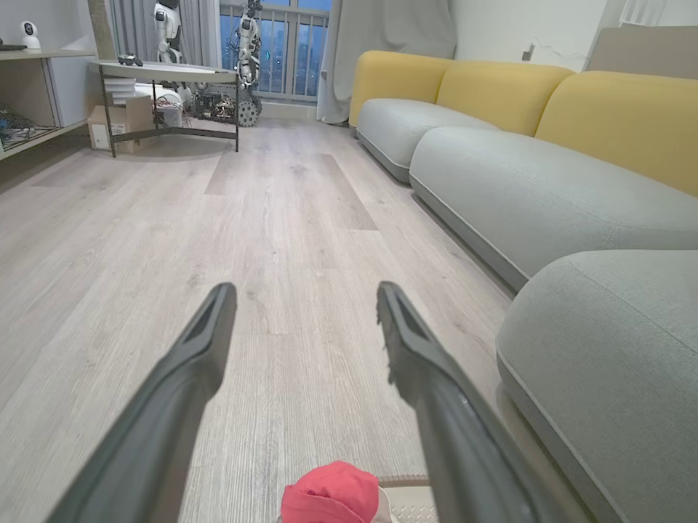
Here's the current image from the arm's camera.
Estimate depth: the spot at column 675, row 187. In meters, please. Looks like 1.178 m.
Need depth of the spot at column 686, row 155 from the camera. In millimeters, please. Roughly 1153 mm from the viewpoint.
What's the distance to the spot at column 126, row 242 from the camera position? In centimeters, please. 109.5 cm from the camera.
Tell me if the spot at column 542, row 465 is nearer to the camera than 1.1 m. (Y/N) Y
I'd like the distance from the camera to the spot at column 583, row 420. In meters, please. Close to 0.532 m.
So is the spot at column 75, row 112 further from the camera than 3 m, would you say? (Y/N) N
